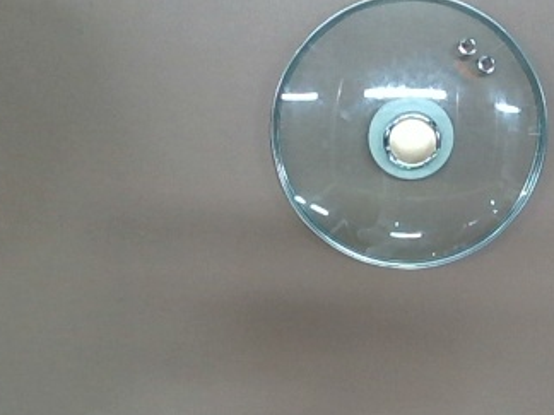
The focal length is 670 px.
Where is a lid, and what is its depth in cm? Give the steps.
Pixel: (409, 135)
Edges: (272, 130), (546, 130)
Size in pixels = 546 − 272 = 274 px
True size ≈ 23.8 cm
Distance from the camera = focal length × true size / size in pixels = 670 × 23.8 / 274 = 58.2 cm
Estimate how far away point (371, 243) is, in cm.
59.8
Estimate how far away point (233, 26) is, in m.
0.562
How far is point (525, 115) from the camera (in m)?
0.575
